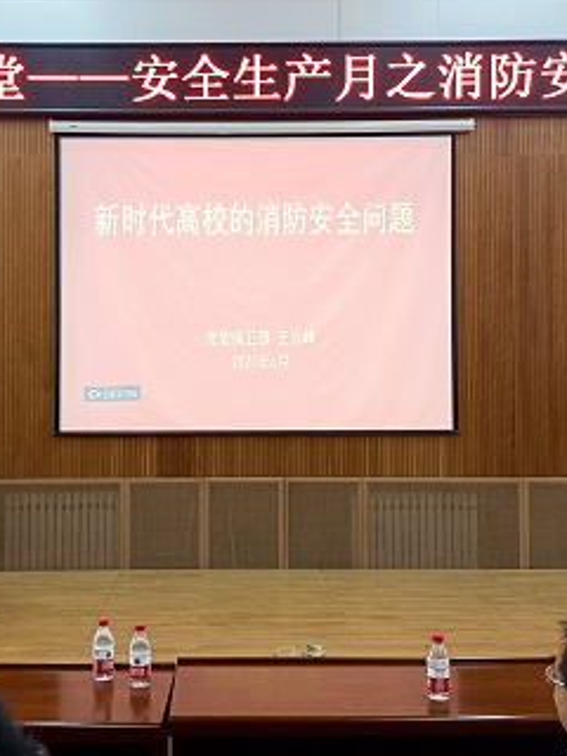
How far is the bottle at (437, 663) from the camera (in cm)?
248.2
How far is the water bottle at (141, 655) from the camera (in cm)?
263.7
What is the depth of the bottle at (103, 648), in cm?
269.2
